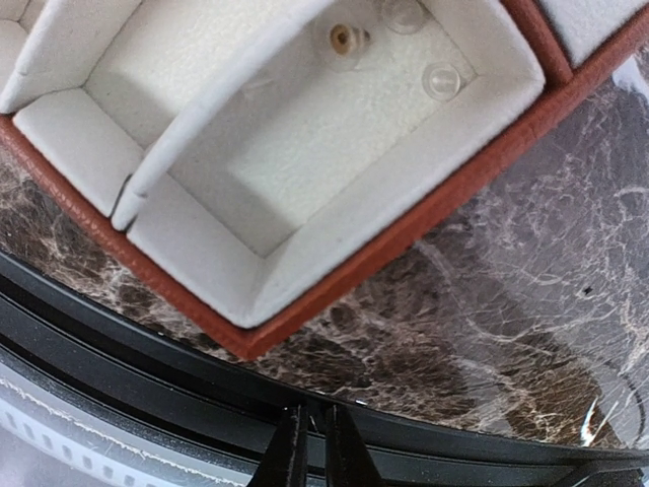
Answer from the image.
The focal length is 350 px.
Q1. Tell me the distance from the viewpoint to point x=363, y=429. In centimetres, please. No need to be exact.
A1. 10cm

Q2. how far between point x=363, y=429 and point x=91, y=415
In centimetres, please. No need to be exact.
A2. 10cm

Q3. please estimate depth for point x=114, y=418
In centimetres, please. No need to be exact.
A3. 10cm

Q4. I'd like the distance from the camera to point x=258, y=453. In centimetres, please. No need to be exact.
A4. 11cm

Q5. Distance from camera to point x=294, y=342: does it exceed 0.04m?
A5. yes

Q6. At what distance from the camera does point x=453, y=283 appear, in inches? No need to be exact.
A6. 3in

